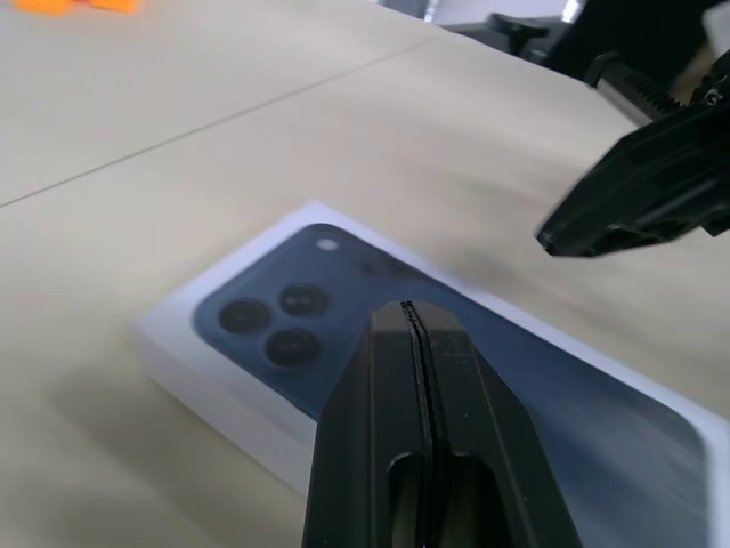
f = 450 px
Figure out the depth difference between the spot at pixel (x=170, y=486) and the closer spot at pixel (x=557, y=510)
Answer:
about 7.3 centimetres
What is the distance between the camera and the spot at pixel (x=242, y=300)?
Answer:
about 14.7 centimetres
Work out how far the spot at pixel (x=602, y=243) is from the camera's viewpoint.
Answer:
about 13.6 centimetres
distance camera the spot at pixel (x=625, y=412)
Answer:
about 14.5 centimetres
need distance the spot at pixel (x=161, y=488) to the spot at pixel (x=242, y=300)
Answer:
about 5.8 centimetres
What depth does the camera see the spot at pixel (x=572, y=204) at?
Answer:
about 13.3 centimetres
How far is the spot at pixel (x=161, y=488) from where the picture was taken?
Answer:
about 12.7 centimetres
